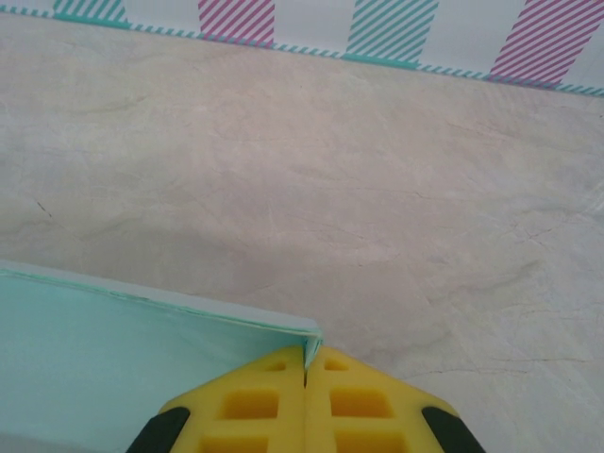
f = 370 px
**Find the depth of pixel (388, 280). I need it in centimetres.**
Around 24.3cm.

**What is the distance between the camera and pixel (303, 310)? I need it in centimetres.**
Around 22.5cm.

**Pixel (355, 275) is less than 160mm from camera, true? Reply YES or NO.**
NO.

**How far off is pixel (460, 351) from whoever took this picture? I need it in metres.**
Around 0.218m.

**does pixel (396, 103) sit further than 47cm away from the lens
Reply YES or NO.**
NO.

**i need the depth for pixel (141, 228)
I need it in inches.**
Around 9.8in.

